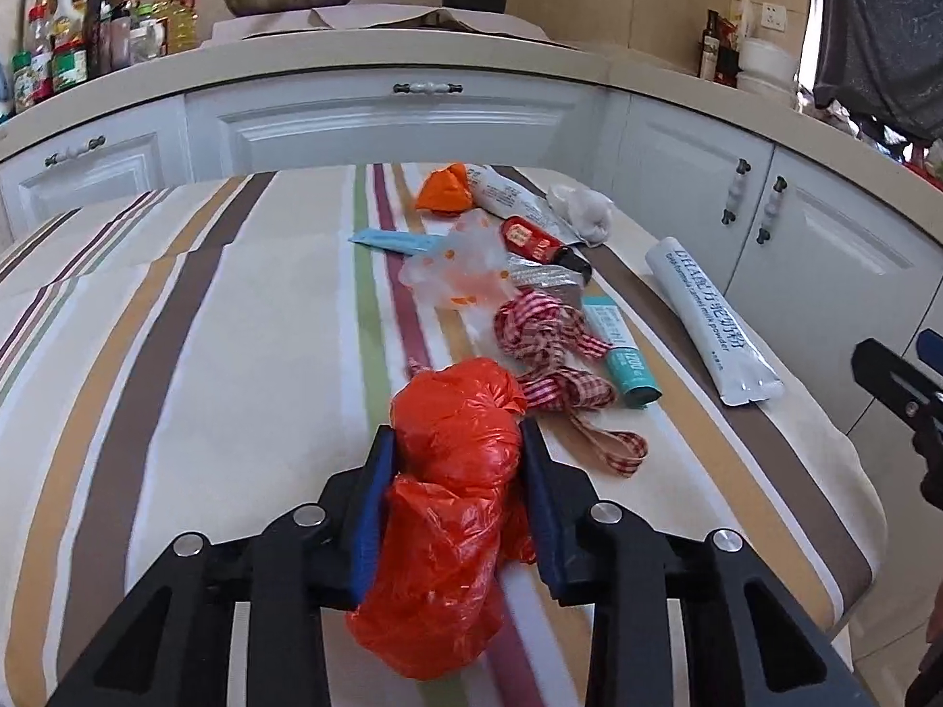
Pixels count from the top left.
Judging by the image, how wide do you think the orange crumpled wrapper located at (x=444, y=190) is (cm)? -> 4.3 centimetres wide.
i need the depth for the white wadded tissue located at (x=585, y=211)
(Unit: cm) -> About 28.4 centimetres from the camera.
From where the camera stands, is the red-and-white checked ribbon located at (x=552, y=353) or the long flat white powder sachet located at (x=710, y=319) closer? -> The red-and-white checked ribbon, I think.
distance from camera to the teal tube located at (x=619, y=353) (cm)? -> Its depth is about 18.5 centimetres.
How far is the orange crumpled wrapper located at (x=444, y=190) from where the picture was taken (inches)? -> Roughly 11.9 inches from the viewpoint.
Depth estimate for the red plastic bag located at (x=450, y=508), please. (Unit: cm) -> The red plastic bag located at (x=450, y=508) sits about 8.8 centimetres away.
